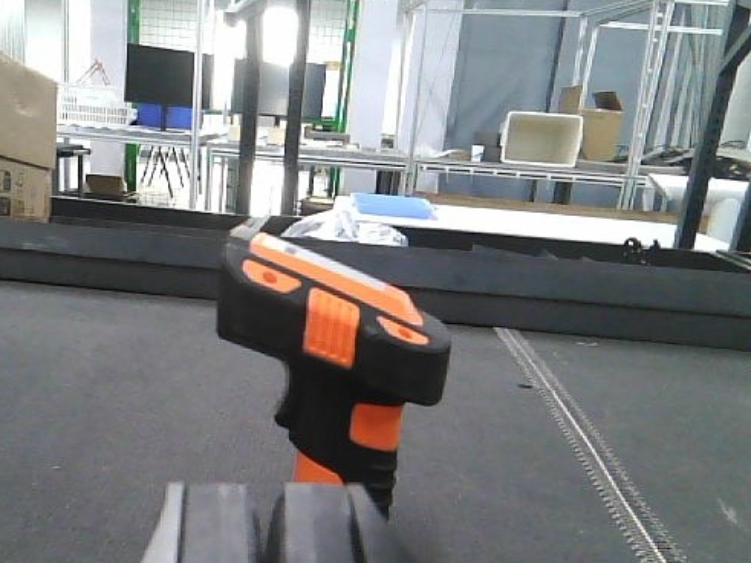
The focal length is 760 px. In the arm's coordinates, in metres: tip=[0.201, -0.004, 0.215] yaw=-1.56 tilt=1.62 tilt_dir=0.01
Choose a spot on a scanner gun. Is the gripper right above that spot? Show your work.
Scanner gun: at (334, 337)
Going straight down, the gripper lands at: (267, 526)
Error right in the image: about 0.030 m
Error up in the image: about 0.179 m
Image right, in the arm's axes = (cos(yaw), sin(yaw)) = (cos(-1.56), sin(-1.56)) = (0.011, -1.000)
Image up, in the arm's axes = (-sin(yaw), cos(yaw)) = (1.000, 0.011)
Move = error right * image right + error up * image up = 0.030 * (0.011, -1.000) + 0.179 * (1.000, 0.011) = (0.179, -0.028) m
New position = tip + move = (0.201, -0.004) + (0.179, -0.028) = (0.380, -0.032) m
Length of the move = sqrt(0.179^2 + (-0.028)^2) = 0.181 m
Lined up (within 0.02 m)? 0.181 >= 0.02, so no
